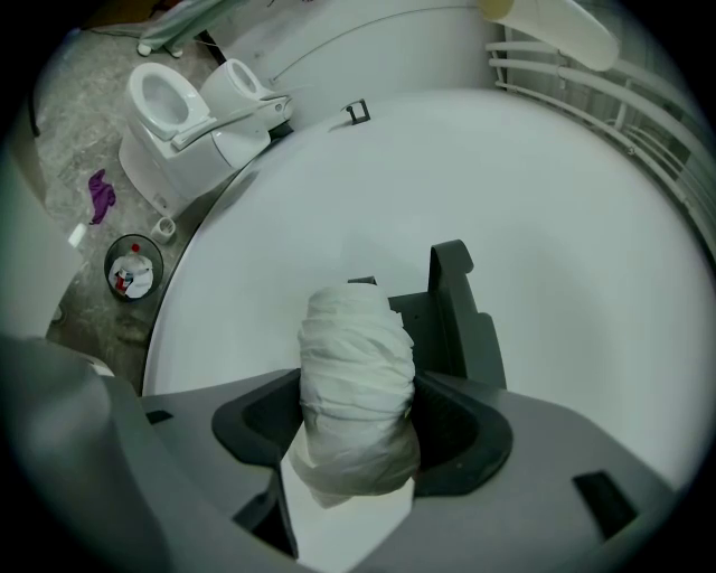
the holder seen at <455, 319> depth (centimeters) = 9.0
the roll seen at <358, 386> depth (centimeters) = 6.8
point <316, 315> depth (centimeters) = 8.7
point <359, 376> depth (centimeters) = 7.0
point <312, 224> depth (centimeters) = 33.2
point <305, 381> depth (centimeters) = 7.5
